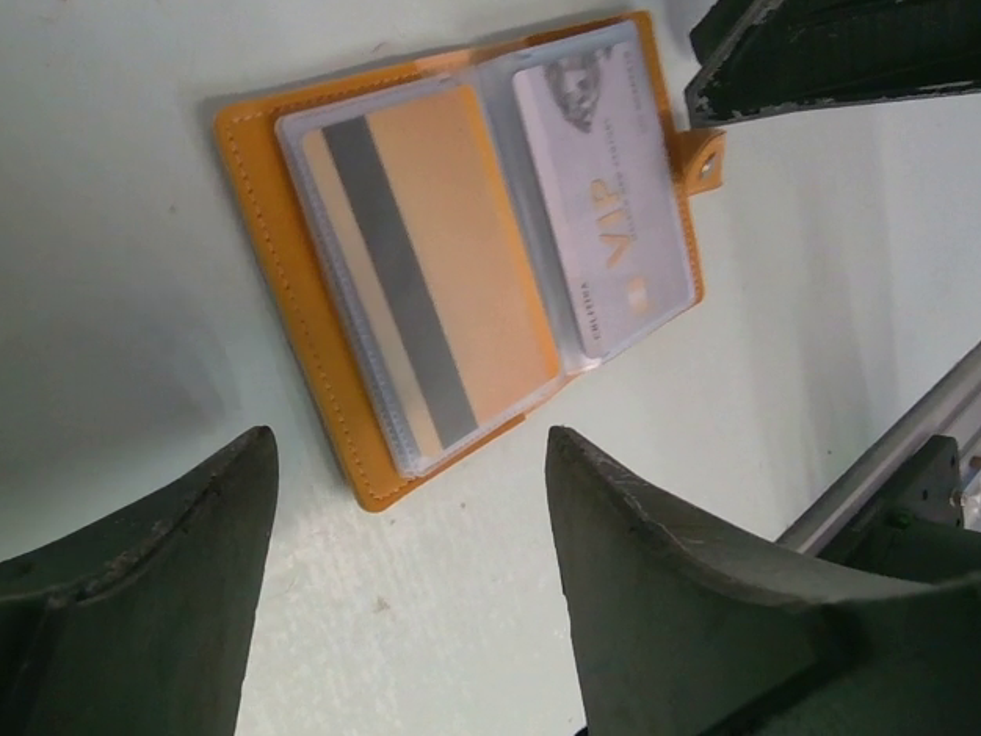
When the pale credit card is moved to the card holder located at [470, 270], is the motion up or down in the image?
Down
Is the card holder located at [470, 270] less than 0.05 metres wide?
No
